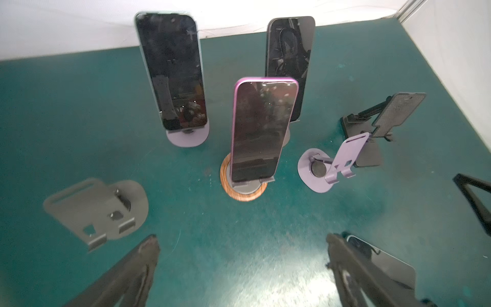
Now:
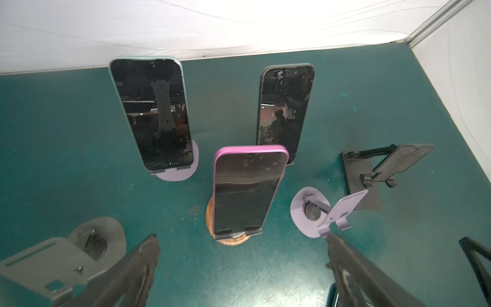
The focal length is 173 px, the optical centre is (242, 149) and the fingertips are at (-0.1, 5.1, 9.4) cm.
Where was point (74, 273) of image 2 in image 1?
[107, 218]
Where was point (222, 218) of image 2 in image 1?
[238, 163]
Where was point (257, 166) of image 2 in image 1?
[271, 98]
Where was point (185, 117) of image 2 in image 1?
[200, 78]
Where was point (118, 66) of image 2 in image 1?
[143, 20]
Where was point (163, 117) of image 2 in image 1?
[181, 75]
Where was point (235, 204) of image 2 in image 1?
[250, 145]
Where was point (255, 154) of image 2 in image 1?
[270, 83]
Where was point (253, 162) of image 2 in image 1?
[268, 93]
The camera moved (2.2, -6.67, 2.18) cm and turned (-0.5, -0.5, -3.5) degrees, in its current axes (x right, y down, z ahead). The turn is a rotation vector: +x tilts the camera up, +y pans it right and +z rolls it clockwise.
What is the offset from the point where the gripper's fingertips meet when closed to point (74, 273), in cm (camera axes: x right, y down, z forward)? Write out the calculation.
Match in image 1: (107, 218)
Lens distortion: small
Corrected for the turn = (107, 218) rotated by (0.5, 0.5, 3.5) degrees = (106, 208)
Disparity in y = 208 - 273 = -65 px
Pixels from centre = 208 - 149 = 59 px
Depth = (focal length * move down - pixels from centre * move ahead) / disparity = (173 * (-6.67) - 59 * 2.18) / (-65) = (-1153.91 - 128.62) / (-65) = -1282.53 / (-65) = 19.7 cm
Right of the camera ≈ -19.4 cm
Down from the camera ≈ 13.3 cm
From the fingertips = (right, down, depth) - fingertips = (-19.4, 13.3, 19.7) - (-0.1, 5.1, 9.4) = (-19.3, 8.2, 10.3) cm
Would the fingertips close on that exact spot? no
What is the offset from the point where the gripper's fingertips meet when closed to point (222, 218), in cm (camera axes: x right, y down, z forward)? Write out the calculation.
Match in image 1: (238, 163)
Lens distortion: small
Corrected for the turn = (238, 163) rotated by (0.5, 0.5, 3.5) degrees = (239, 161)
Disparity in y = 161 - 218 = -57 px
Pixels from centre = 161 - 149 = 12 px
Depth = (focal length * move down - pixels from centre * move ahead) / disparity = (173 * (-6.67) - 12 * 2.18) / (-57) = (-1153.91 - 26.16) / (-57) = -1180.07 / (-57) = 20.7 cm
Right of the camera ≈ -2.5 cm
Down from the camera ≈ 7.8 cm
From the fingertips = (right, down, depth) - fingertips = (-2.5, 7.8, 20.7) - (-0.1, 5.1, 9.4) = (-2.4, 2.7, 11.3) cm
Would the fingertips close on that exact spot? no
